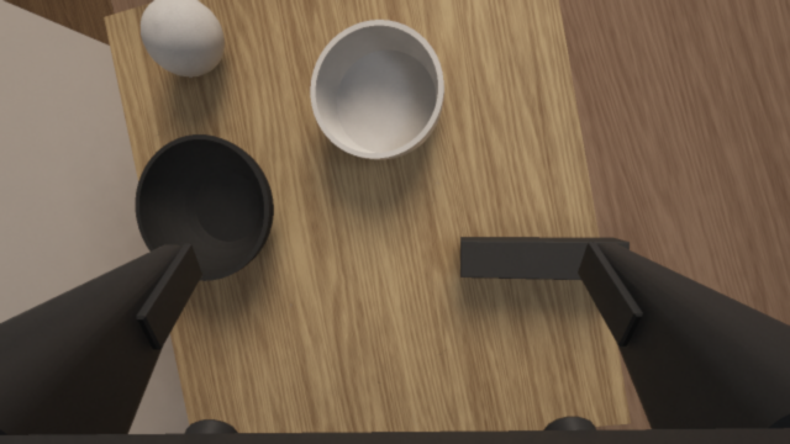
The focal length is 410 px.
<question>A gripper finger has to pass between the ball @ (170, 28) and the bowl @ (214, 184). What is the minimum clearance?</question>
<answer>4.8 centimeters</answer>
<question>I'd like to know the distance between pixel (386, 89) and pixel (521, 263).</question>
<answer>16.4 centimeters</answer>
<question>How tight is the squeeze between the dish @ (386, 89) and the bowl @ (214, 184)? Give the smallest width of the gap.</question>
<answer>5.6 centimeters</answer>
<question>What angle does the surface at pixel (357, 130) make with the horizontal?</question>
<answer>0°</answer>
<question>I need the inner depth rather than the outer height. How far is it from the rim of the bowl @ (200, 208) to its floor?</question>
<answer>3.7 centimeters</answer>
